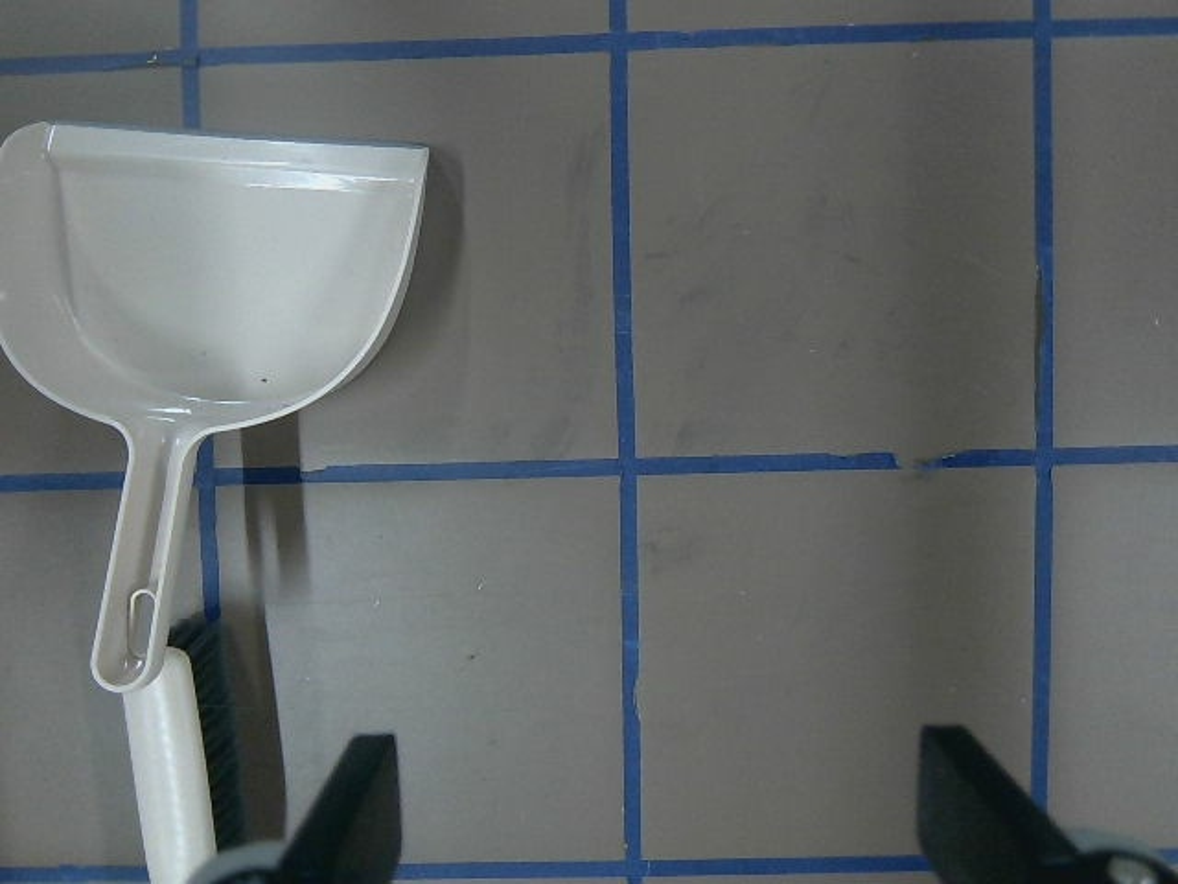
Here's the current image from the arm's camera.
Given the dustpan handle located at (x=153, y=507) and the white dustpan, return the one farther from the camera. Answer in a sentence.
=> Of the dustpan handle located at (x=153, y=507) and the white dustpan, the more distant from the viewpoint is the white dustpan.
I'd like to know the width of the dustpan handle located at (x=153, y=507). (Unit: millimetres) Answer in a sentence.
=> Measured across, the dustpan handle located at (x=153, y=507) comes to 31 mm.
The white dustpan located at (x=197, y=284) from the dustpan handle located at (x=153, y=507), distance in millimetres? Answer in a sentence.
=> The white dustpan located at (x=197, y=284) and the dustpan handle located at (x=153, y=507) sit about 138 mm from each other.
